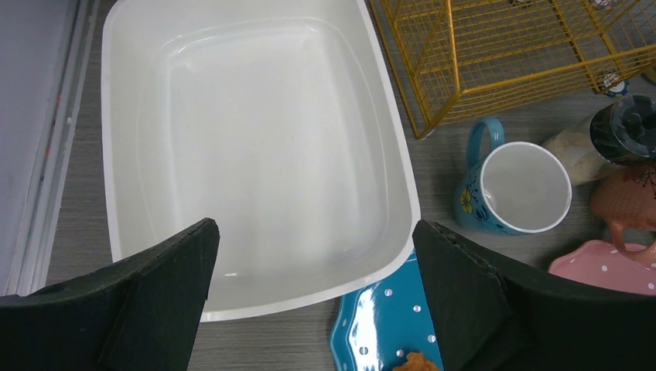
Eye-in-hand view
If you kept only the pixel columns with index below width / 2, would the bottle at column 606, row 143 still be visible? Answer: No.
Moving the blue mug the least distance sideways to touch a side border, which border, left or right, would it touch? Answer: Right.
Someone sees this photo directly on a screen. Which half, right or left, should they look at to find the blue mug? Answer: Right.
